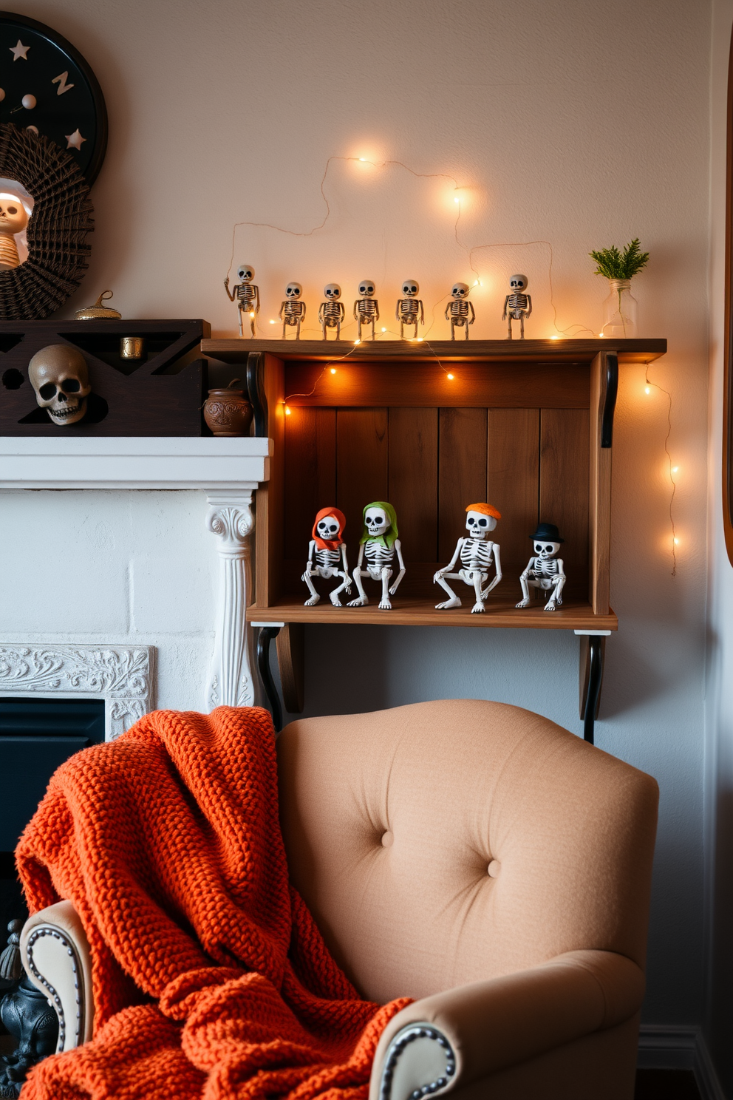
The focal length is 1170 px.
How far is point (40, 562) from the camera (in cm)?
243.0
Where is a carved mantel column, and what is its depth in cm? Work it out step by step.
Location: (232, 602)
Endpoints: (232, 491), (232, 705)
Size in pixels = 705 - 491 = 214 px
Real size ≈ 42.8 cm
Distance from the camera = focal length * real size / size in pixels = 1170 * 42.8 / 214 = 234.0 cm
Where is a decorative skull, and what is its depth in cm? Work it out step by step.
Location: (60, 382)
Endpoints: (51, 344), (70, 423)
Size in pixels = sqrt((70 - 51)^2 + (423 - 344)^2) = 81 px
Real size ≈ 15.9 cm
Distance from the camera = focal length * real size / size in pixels = 1170 * 15.9 / 81 = 229.7 cm
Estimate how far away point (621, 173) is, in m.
2.33
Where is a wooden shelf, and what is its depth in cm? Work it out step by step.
Location: (434, 618)
Endpoints: (250, 612), (615, 618)
Size in pixels = sqrt((615 - 250)^2 + (618 - 612)^2) = 365 px
Real size ≈ 68.9 cm
Distance from the camera = focal length * real size / size in pixels = 1170 * 68.9 / 365 = 220.9 cm
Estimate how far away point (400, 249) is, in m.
2.38
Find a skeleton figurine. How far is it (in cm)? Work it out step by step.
Location: (473, 558)
Endpoints: (459, 606), (488, 504)
Size in pixels = sqrt((488 - 459)^2 + (606 - 504)^2) = 106 px
Real size ≈ 20.4 cm
Distance from the camera = focal length * real size / size in pixels = 1170 * 20.4 / 106 = 225.2 cm
